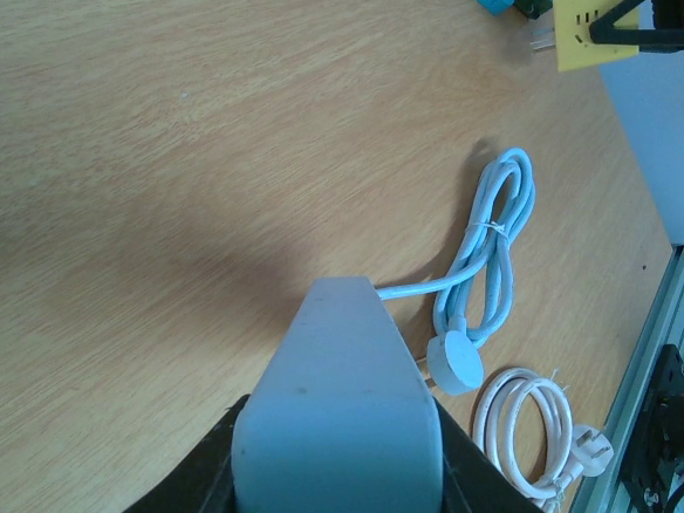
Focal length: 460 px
How far is point (246, 176) located from point (285, 425), in m?
Answer: 0.189
Does point (422, 132) lie farther from the camera than point (87, 220)?
Answer: Yes.
Which is farther out, point (246, 176) or point (121, 223)?
Answer: point (246, 176)
Distance of point (285, 425) from the lens, in m?
Answer: 0.069
I'd like the distance from the camera to point (342, 118). Answer in m.
Answer: 0.289
What depth would a depth sensor at the camera report for point (113, 428), in m?
Answer: 0.183
How far from point (113, 428) is point (121, 223), in m?
Answer: 0.086
